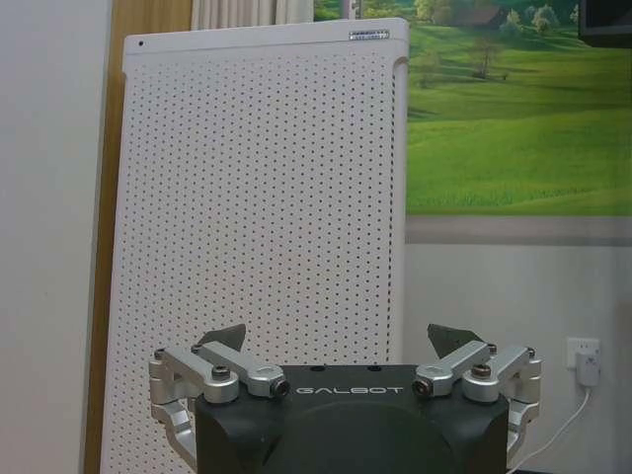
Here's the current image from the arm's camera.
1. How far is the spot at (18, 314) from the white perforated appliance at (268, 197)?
About 23.0 in.
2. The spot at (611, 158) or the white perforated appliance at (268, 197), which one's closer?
The white perforated appliance at (268, 197).
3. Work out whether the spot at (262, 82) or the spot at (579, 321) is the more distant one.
The spot at (579, 321).
